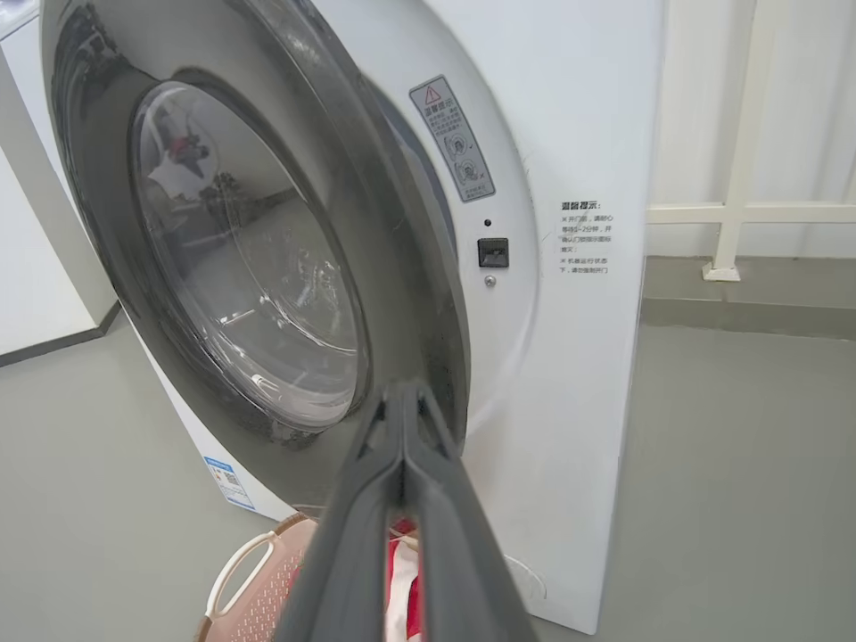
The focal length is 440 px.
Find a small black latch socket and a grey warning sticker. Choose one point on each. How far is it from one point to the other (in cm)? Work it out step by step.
Small black latch socket: pixel (492, 253), depth ≈ 33.5 cm
Grey warning sticker: pixel (452, 137), depth ≈ 30.4 cm
Offset in the image plane ≈ 8.2 cm
Depth offset = 33.5 - 30.4 = 3.1 cm
Total distance = √(offset in the image plane² + depth offset²) = √(8.2² + 3.1²) = 8.8 cm
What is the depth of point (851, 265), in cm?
101.9
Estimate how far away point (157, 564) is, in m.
0.743
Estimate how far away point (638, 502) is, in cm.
67.6
